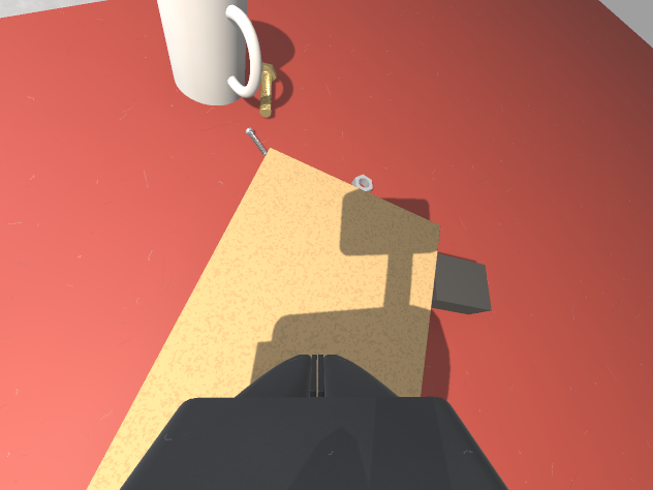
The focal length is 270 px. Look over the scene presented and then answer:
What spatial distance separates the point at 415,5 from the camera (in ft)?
1.634

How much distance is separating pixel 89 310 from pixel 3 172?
0.420 feet

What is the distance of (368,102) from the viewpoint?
0.359m

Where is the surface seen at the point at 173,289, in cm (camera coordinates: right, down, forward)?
(-11.8, 3.5, 21.0)

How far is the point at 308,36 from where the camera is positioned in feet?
1.222

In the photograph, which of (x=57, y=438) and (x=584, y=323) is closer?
(x=57, y=438)

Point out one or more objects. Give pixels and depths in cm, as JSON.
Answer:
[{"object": "bolt", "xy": [255, 141], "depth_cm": 27.7}, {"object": "block", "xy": [460, 286], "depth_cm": 25.8}, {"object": "nut", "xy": [363, 182], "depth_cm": 30.2}, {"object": "box", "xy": [291, 300], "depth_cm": 16.1}, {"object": "mug", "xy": [211, 48], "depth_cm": 23.2}]

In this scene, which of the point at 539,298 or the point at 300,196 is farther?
the point at 539,298

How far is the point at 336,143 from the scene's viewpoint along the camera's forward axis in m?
0.316

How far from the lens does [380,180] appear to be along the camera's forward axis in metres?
0.316

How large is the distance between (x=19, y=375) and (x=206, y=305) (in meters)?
0.136

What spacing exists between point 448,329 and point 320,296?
171 millimetres

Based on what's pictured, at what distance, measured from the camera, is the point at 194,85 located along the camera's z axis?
26.3cm

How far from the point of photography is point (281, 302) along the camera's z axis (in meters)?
0.158

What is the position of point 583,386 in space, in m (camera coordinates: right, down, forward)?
(0.278, 0.153, 0.295)

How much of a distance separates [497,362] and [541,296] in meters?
0.115

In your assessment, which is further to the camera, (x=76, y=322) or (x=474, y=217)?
(x=474, y=217)

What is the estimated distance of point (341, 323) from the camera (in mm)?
164
